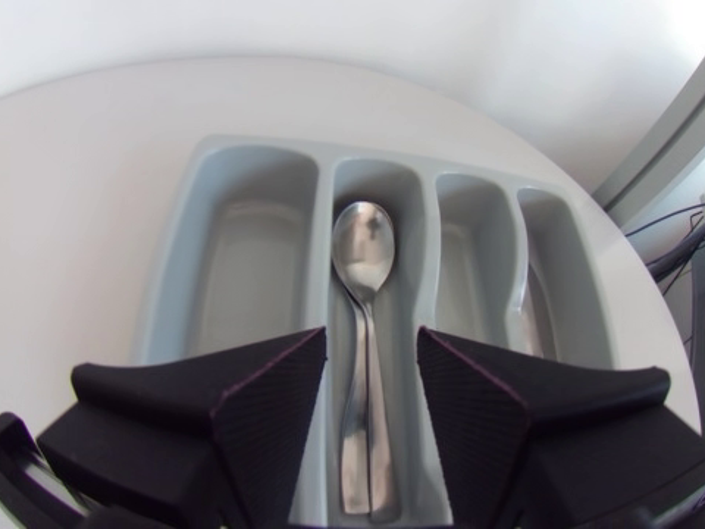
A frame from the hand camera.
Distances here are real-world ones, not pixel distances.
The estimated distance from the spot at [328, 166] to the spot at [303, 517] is 18.7 centimetres.
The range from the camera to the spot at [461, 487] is 6.6 centimetres.
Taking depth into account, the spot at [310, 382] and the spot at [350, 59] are 43.2 centimetres apart.
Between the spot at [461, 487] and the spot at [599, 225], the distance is 37.0 centimetres.
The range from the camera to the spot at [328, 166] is 19.4 centimetres.
